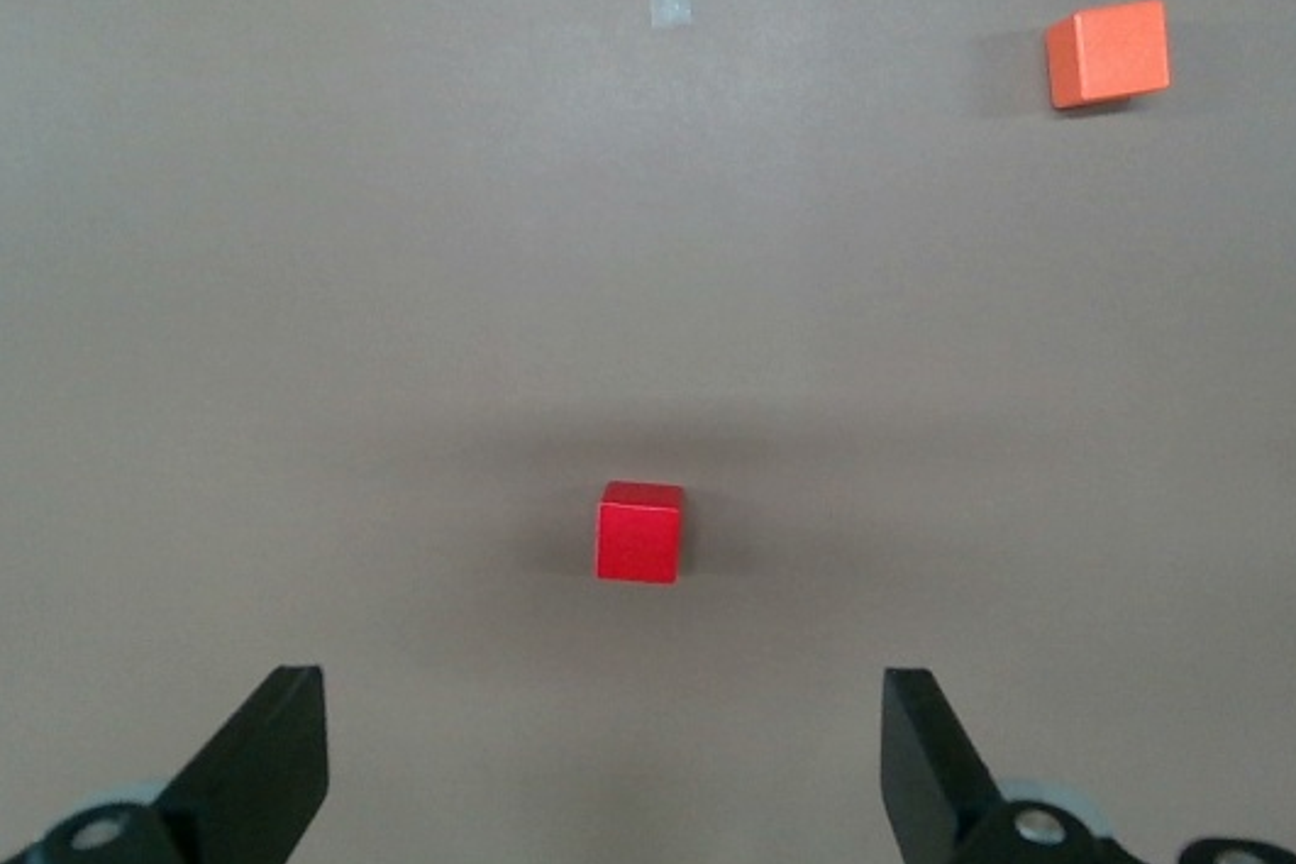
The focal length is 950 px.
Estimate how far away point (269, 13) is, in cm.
59.3
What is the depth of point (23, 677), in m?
0.663
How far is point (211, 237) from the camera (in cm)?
61.4
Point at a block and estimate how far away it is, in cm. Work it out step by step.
Position in the image: (1106, 52)
Opposite edges: (1100, 7), (1116, 99)
Size in pixels = √((1116 - 1100)² + (99 - 7)²) = 93 px
Physical size ≈ 5.2 cm
Depth = focal length · physical size / size in pixels = 950 · 5.2 / 93 = 53.1 cm
